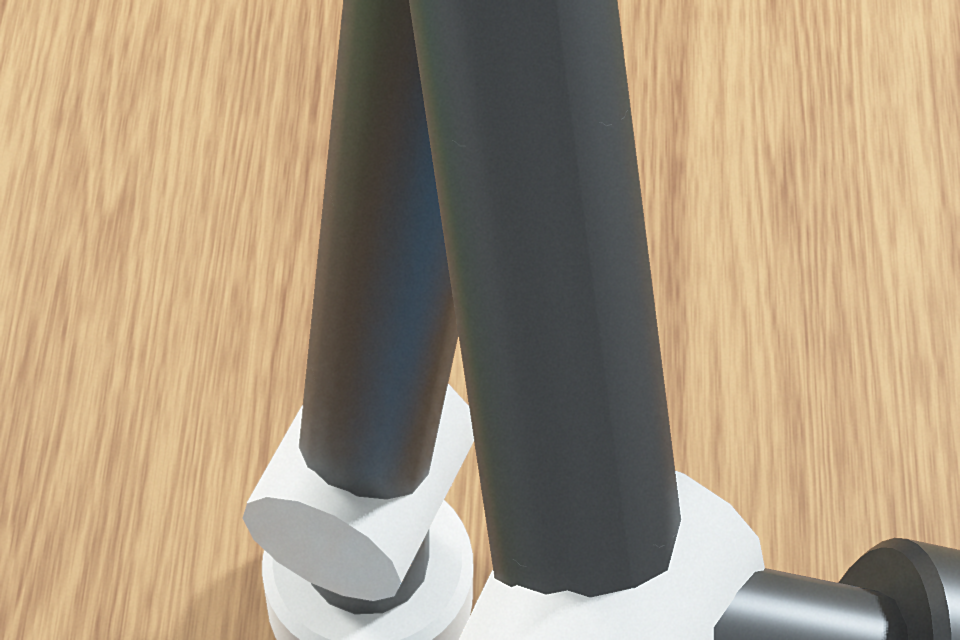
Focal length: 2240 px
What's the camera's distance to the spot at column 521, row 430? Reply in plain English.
The camera is 496 millimetres from the spot at column 521, row 430.
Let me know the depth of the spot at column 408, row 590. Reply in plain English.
812 millimetres from the camera.
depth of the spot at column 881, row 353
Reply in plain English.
About 922 millimetres from the camera.
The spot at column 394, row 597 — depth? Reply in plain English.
Its depth is about 810 millimetres.
